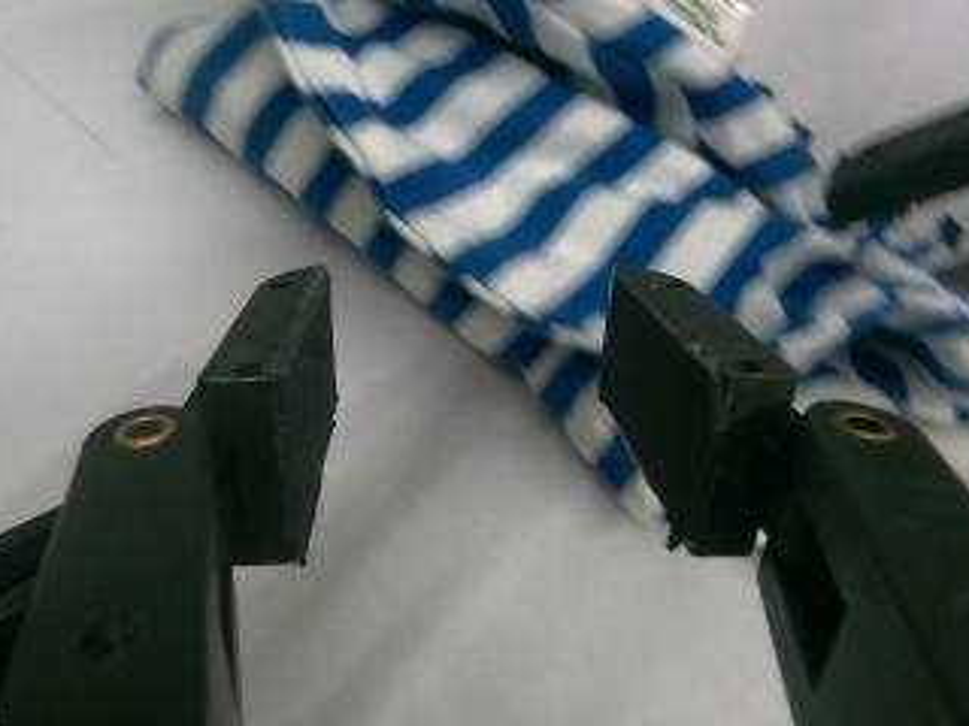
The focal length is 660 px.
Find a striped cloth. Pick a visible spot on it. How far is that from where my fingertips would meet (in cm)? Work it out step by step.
Where the fingertips would meet: pixel (466, 335), depth ≈ 10.8 cm
Striped cloth: pixel (528, 143), depth ≈ 15.2 cm
Ahead = object depth − fingertip depth = 15.2 − 10.8 = 4.4 cm
Right of the fingertips ≈ 1.6 cm
Down from the fingertips ≈ -4.6 cm
Total distance = √(ahead² + right² + down²) = √(4.4² + 1.6² + (-4.6)²) = 6.6 cm
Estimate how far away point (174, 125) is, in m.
0.16
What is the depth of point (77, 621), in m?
0.05
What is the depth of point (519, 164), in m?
0.15
